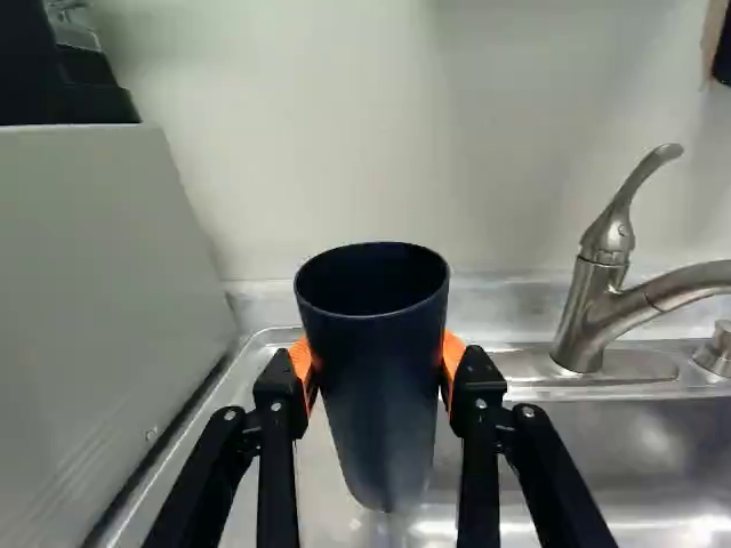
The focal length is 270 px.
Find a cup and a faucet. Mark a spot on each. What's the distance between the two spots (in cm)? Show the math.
Cup: at (371, 299), depth ≈ 17.0 cm
Faucet: at (602, 311), depth ≈ 28.8 cm
Difference in the image plane ≈ 24.4 cm
Depth difference = 28.8 - 17.0 = 11.8 cm
Distance = √(difference in the image plane² + depth difference²) = √(24.4² + 11.8²) = 27.1 cm
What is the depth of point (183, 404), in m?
0.32
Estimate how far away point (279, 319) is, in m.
0.45
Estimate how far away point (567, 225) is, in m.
0.38
